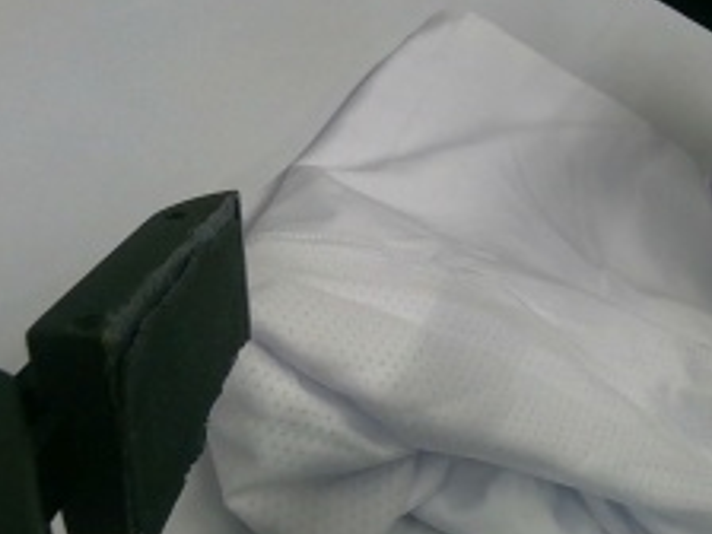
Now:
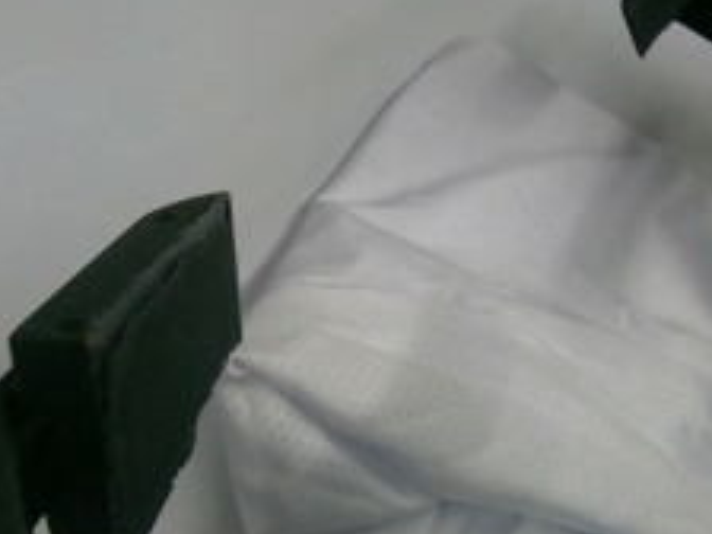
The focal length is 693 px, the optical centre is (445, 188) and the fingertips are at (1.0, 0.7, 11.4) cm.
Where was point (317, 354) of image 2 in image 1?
[291, 303]
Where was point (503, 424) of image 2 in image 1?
[480, 377]
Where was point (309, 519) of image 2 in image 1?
[282, 467]
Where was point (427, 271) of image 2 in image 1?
[405, 232]
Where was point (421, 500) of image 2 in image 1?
[396, 449]
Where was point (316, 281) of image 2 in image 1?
[291, 236]
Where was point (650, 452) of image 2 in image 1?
[627, 408]
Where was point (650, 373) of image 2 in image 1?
[629, 335]
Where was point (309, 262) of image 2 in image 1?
[286, 220]
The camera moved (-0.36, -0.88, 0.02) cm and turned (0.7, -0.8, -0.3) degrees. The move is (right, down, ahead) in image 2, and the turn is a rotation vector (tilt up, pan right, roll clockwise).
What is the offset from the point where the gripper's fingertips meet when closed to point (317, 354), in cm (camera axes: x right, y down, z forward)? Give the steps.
Match in image 1: (291, 303)
Lens distortion: small
Without the rotation = (291, 303) rotated by (-0.7, 0.8, 0.3) degrees = (300, 311)
Parallax in y = 311 - 354 = -43 px
Pixels from centre = 311 - 188 = 123 px
Depth = (focal length × move down - pixels from centre × move ahead) / parallax = (693 × (-0.88) - 123 × 0.02) / (-43) = (-609.84 - 2.46) / (-43) = -612.3 / (-43) = 14.2 cm
Right of the camera = (x - centre x) × depth / focal length = (317 - 445) × 14.2 / 693 = -2.6 cm
Down from the camera = (y - centre y) × depth / focal length = (354 - 188) × 14.2 / 693 = 3.4 cm
From the fingertips = (right, down, depth) - fingertips = (-2.6, 3.4, 14.2) - (1.0, 0.7, 11.4) = (-3.6, 2.7, 2.8) cm
Between the fingers? no
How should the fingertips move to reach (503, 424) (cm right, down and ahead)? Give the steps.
Match in image 1: (480, 377)
Lens distortion: small
Without the rotation = (480, 377) rotated by (-0.7, 0.8, 0.3) degrees = (489, 386)
Parallax in y = 386 - 424 = -38 px
Pixels from centre = 386 - 188 = 198 px
Depth = (focal length × move down - pixels from centre × move ahead) / parallax = (693 × (-0.88) - 198 × 0.02) / (-38) = (-609.84 - 3.96) / (-38) = -613.8 / (-38) = 16.2 cm
Right of the camera = (x - centre x) × depth / focal length = (503 - 445) × 16.2 / 693 = 1.4 cm
Down from the camera = (y - centre y) × depth / focal length = (424 - 188) × 16.2 / 693 = 5.5 cm
From the fingertips = (right, down, depth) - fingertips = (1.4, 5.5, 16.2) - (1.0, 0.7, 11.4) = (0.4, 4.8, 4.8) cm
Between the fingers? no
